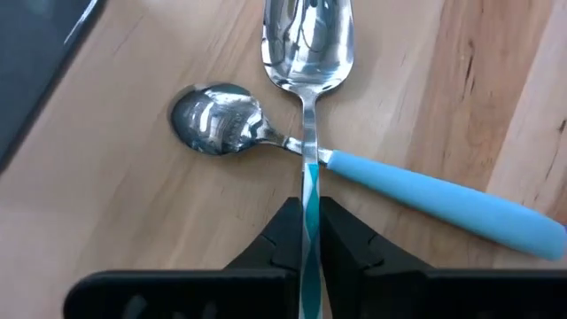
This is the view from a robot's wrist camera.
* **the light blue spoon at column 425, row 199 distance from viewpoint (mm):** 99
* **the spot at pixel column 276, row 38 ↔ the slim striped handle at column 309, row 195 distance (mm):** 61
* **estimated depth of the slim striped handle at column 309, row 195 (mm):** 97
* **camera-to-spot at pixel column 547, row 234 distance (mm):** 96
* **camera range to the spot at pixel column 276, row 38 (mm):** 111
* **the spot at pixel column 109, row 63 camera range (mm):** 116
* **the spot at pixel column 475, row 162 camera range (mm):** 107
